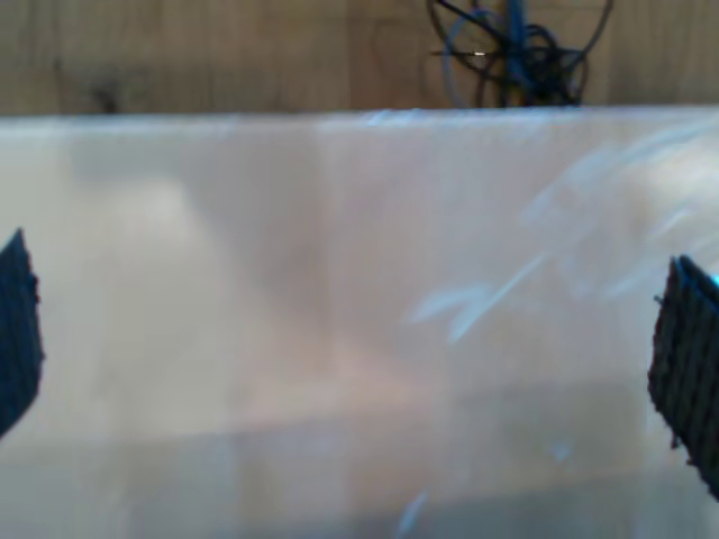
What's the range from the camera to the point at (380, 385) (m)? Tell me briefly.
Close to 0.300 metres.

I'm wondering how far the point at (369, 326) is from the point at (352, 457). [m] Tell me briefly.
Somewhere around 0.059 metres.

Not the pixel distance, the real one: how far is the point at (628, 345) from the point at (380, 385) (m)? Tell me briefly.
Best guess: 0.119 metres.

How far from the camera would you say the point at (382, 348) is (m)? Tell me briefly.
Around 0.298 metres.

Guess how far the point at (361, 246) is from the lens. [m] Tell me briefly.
Maybe 0.289 metres.

